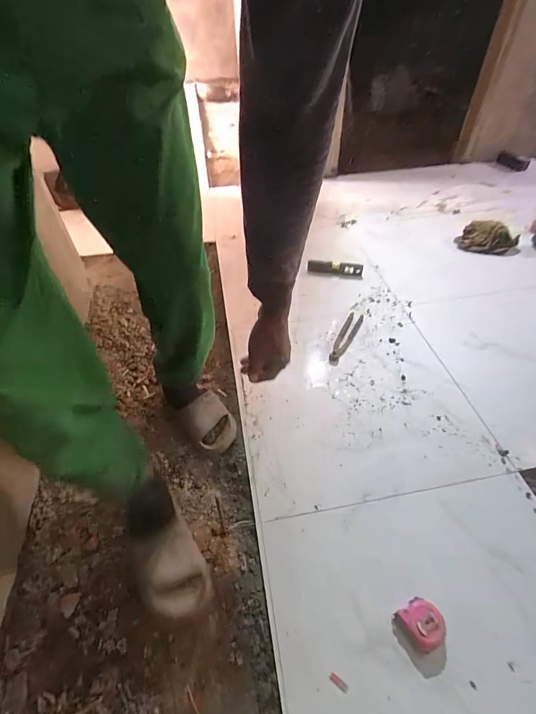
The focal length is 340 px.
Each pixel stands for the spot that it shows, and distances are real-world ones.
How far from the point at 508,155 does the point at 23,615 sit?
3110 mm

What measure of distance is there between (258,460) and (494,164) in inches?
95.01

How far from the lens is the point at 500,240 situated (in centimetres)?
138.0

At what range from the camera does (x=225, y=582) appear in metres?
0.673

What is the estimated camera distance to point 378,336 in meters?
1.088

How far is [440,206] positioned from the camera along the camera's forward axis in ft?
6.071

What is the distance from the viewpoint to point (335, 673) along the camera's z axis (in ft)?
1.867

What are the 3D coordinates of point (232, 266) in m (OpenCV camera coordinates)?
(-0.172, -0.439, 1.646)

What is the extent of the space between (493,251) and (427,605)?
4.307 ft

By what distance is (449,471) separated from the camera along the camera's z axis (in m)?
0.811

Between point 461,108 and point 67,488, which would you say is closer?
point 67,488

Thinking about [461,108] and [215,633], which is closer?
[215,633]

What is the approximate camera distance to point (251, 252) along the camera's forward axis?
48.4cm

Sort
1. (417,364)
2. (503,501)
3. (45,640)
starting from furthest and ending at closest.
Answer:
(417,364) > (503,501) > (45,640)

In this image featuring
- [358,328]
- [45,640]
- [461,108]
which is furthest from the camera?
[461,108]

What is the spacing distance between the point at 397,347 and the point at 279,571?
27.88 inches

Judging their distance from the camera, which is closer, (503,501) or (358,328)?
(503,501)

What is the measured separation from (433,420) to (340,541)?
397 millimetres

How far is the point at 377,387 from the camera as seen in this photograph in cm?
94.6

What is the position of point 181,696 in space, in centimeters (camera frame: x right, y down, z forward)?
(-14.5, 57.2, 57.4)

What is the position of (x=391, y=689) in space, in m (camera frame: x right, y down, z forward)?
(0.200, 0.538, 0.552)

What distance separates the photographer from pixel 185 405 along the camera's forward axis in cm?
90.7

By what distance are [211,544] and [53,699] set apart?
1.116 ft
